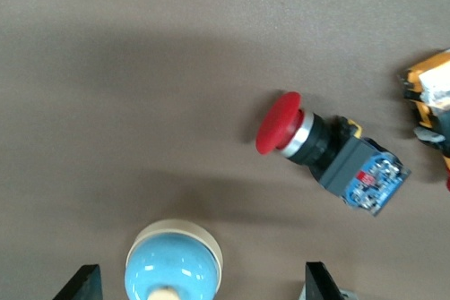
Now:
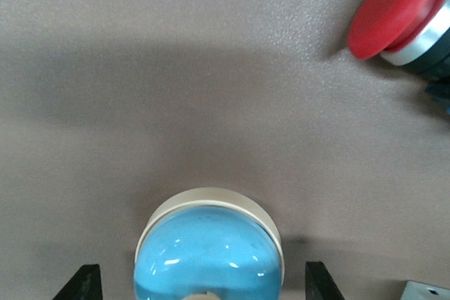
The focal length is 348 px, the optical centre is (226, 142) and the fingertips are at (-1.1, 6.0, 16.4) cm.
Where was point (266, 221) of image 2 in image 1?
[211, 244]
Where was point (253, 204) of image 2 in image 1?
[203, 232]
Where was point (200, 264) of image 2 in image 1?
[165, 270]
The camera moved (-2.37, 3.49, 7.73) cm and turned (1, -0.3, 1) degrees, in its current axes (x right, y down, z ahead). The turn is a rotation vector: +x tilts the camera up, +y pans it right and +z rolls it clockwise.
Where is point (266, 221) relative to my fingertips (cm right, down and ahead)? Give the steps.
Match in image 1: (211, 244)
Lens distortion: small
Corrected for the turn = (211, 244) rotated by (-1, 0.3, -1) degrees = (215, 251)
Parallax in x = 215 − 266 = -51 px
Pixels from centre = 215 − 226 = -11 px
Depth = (focal length × move right − pixels from centre × move ahead) / parallax = (348 × (-2.37) − (-11) × 7.73) / (-51) = (-824.76 − (-85.03)) / (-51) = -739.73 / (-51) = 14.5 cm
Right of the camera = (x − centre x) × depth / focal length = (266 − 226) × 14.5 / 348 = 1.7 cm
Down from the camera = (y − centre y) × depth / focal length = (221 − 142) × 14.5 / 348 = 3.3 cm
From the fingertips = (right, down, depth) − fingertips = (1.7, 3.3, 14.5) − (-1.1, 6.0, 16.4) = (2.8, -2.7, -1.9) cm
Would closing now pinch that exact spot? no
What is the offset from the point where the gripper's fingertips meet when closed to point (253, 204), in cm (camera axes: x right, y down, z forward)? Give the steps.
Match in image 1: (203, 232)
Lens distortion: small
Corrected for the turn = (203, 232) rotated by (-1, 0.3, -1) degrees = (206, 239)
Parallax in x = 206 − 253 = -47 px
Pixels from centre = 206 − 226 = -20 px
Depth = (focal length × move right − pixels from centre × move ahead) / parallax = (348 × (-2.37) − (-20) × 7.73) / (-47) = (-824.76 − (-154.6)) / (-47) = -670.16 / (-47) = 14.3 cm
Right of the camera = (x − centre x) × depth / focal length = (253 − 226) × 14.3 / 348 = 1.1 cm
Down from the camera = (y − centre y) × depth / focal length = (204 − 142) × 14.3 / 348 = 2.5 cm
From the fingertips = (right, down, depth) − fingertips = (1.1, 2.5, 14.3) − (-1.1, 6.0, 16.4) = (2.2, -3.5, -2.1) cm
Would closing now pinch that exact spot? no
